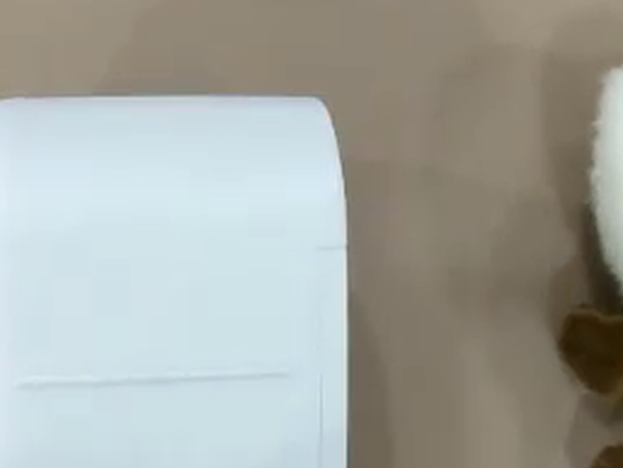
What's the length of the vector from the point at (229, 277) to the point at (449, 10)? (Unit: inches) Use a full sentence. The distance from the point at (229, 277) to the point at (449, 10) is 3.9 in.
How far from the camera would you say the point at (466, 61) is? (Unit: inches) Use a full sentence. The depth of the point at (466, 61) is 6.9 in.
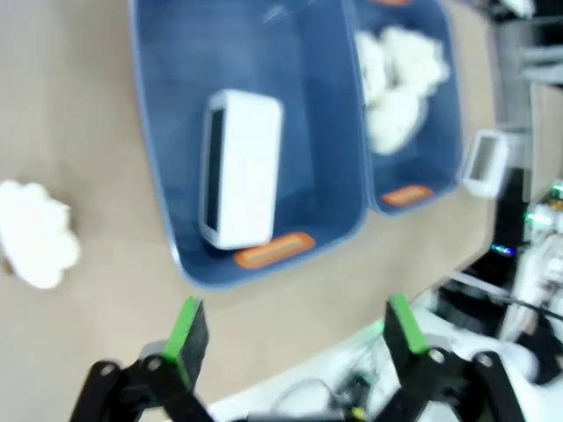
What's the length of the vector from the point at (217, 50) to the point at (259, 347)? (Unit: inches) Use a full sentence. The distance from the point at (217, 50) to the point at (259, 347) is 14.7 in.
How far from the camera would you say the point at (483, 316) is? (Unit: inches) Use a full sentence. The depth of the point at (483, 316) is 83.2 in.
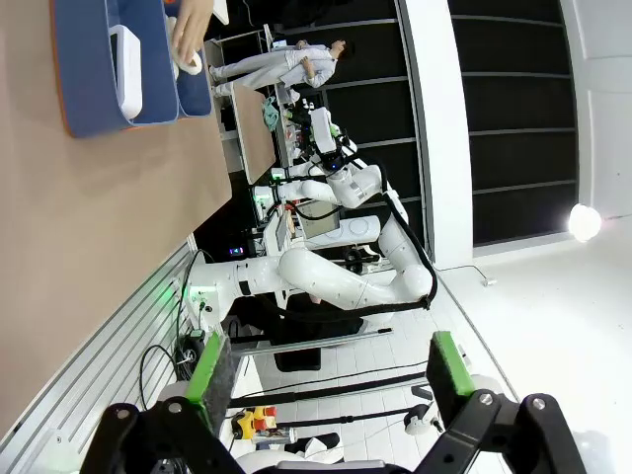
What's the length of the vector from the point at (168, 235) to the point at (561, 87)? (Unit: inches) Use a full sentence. The distance from the point at (168, 235) to the point at (561, 87) is 191.9 in.
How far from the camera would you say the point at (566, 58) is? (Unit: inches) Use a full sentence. The depth of the point at (566, 58) is 132.1 in.
